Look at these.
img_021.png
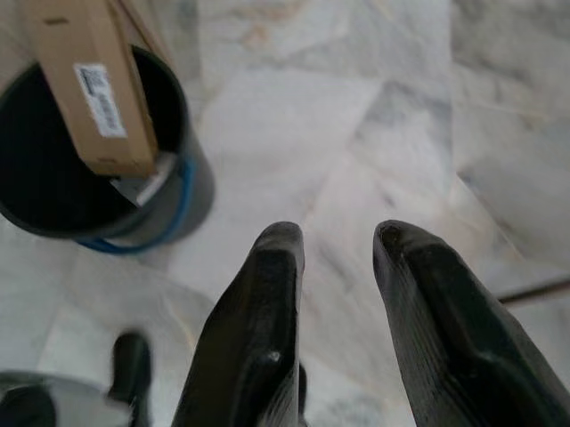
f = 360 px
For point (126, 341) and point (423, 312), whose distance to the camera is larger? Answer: point (126, 341)
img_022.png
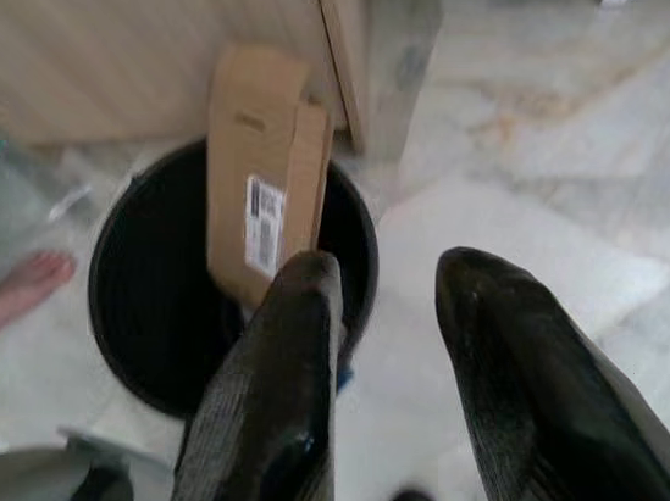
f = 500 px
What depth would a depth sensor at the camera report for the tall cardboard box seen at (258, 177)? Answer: 45 centimeters
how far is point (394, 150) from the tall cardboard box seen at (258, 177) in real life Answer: 37 centimeters
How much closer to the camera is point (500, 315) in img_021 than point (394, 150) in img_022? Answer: 71 centimeters
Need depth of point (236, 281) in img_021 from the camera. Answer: 7 centimeters
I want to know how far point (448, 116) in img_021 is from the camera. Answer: 78 centimeters
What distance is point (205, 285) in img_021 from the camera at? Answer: 72 centimeters
